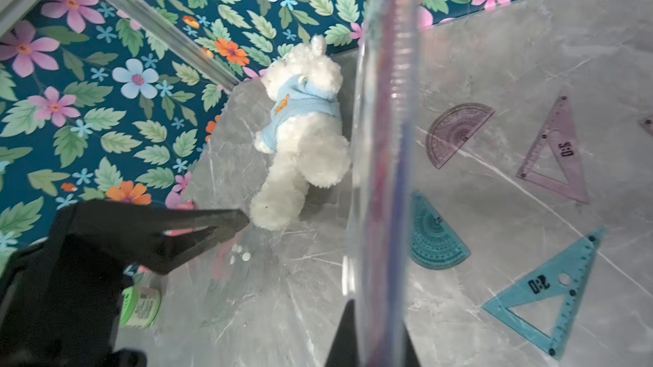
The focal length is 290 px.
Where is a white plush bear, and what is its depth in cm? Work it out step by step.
Pixel: (296, 78)
Endpoints: (298, 215), (310, 43)
Size in the image = √((310 - 298)² + (215 - 43)²) = 172 px
Physical size ≈ 27.0 cm
Depth = focal length · physical size / size in the image = 290 · 27.0 / 172 = 45.5 cm
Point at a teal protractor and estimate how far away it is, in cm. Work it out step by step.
Pixel: (440, 250)
Endpoints: (411, 249), (444, 221)
Size in the image = √((444 - 411)² + (249 - 221)²) = 43 px
Physical size ≈ 5.0 cm
Depth = focal length · physical size / size in the image = 290 · 5.0 / 43 = 33.7 cm
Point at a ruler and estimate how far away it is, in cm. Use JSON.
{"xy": [556, 135], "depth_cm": 31.3}
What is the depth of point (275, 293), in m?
0.414
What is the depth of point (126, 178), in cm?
66.1
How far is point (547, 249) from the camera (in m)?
0.272
